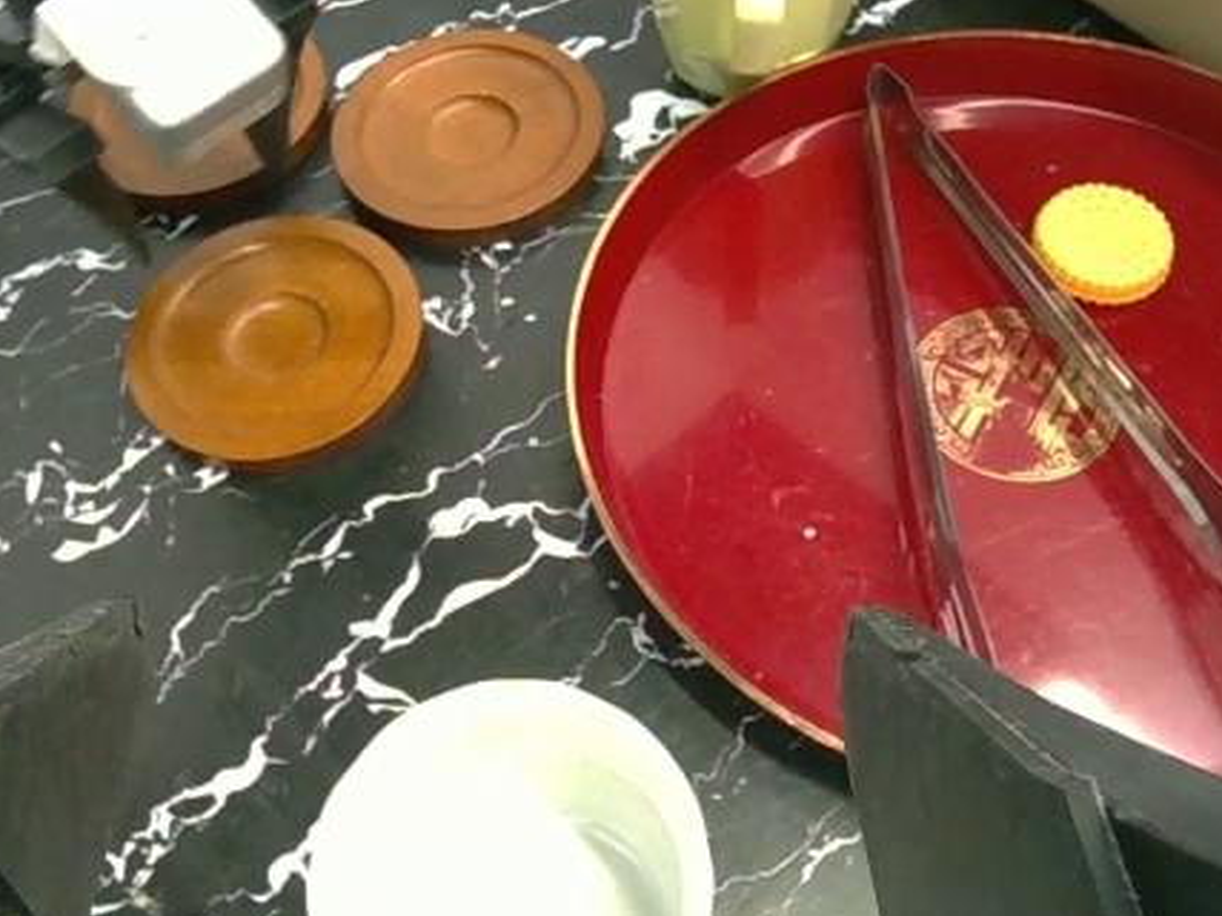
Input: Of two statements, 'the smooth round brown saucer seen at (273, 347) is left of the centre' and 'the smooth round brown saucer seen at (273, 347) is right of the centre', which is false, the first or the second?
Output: The second.
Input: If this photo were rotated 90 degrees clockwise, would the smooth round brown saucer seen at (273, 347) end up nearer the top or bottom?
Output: Top.
